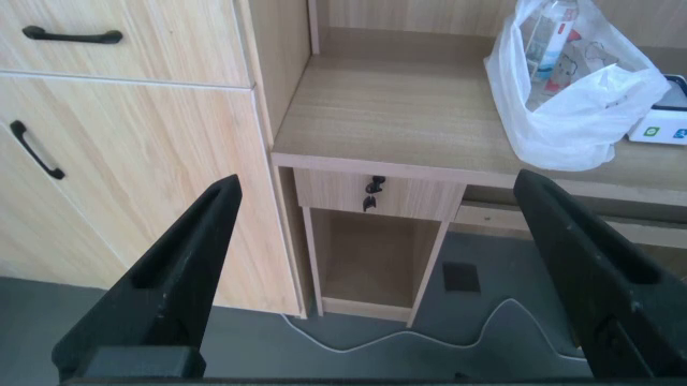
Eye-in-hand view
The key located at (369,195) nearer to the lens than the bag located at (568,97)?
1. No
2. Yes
1. No
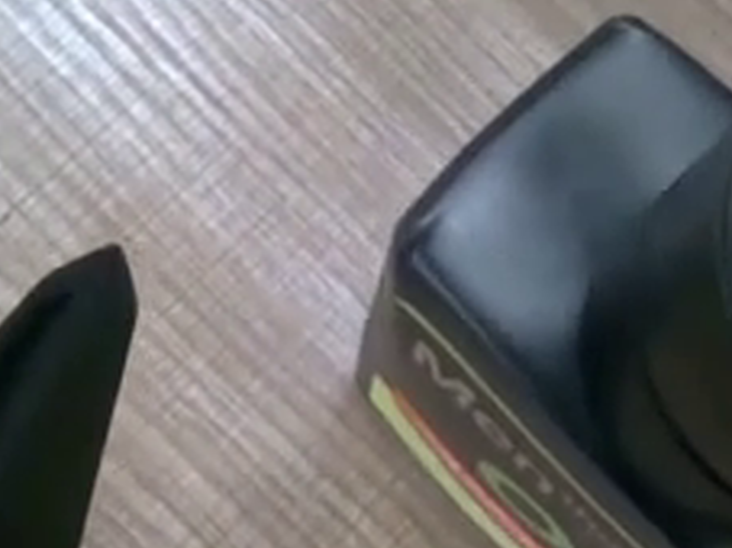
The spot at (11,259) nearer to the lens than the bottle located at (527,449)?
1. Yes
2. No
2. No
